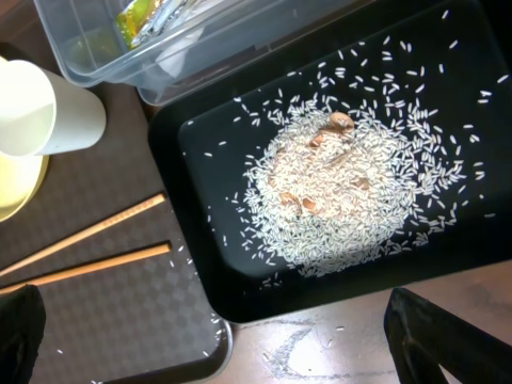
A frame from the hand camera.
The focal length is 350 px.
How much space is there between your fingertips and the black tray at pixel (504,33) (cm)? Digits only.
28.1
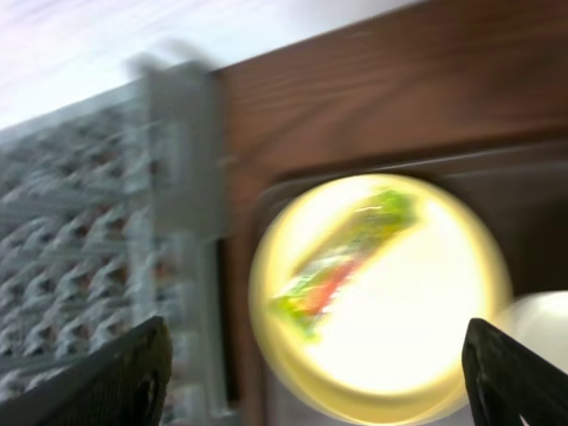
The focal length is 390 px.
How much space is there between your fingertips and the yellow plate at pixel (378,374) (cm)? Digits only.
22.8
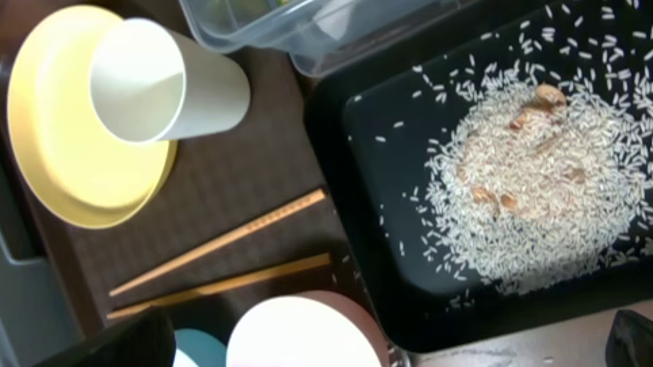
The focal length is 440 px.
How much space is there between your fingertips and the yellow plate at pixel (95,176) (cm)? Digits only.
39.5
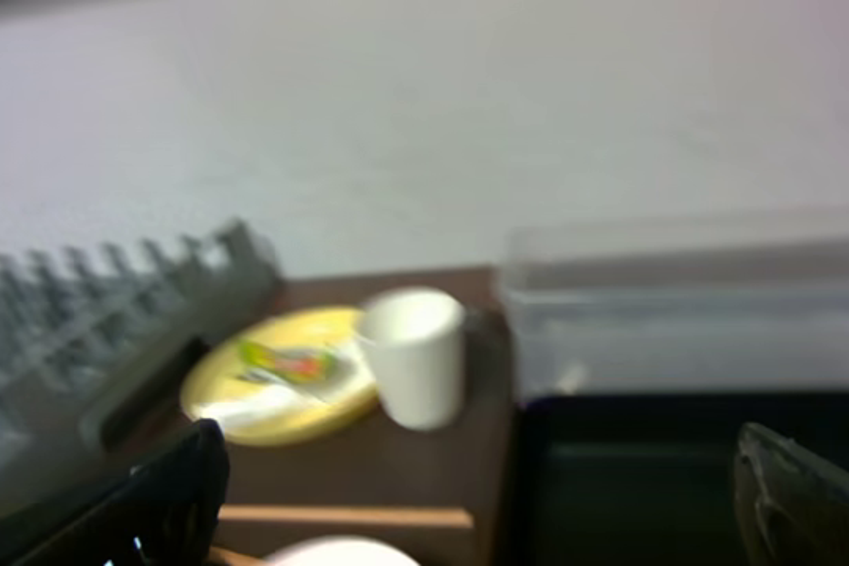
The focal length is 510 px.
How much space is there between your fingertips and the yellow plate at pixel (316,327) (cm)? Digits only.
44.7
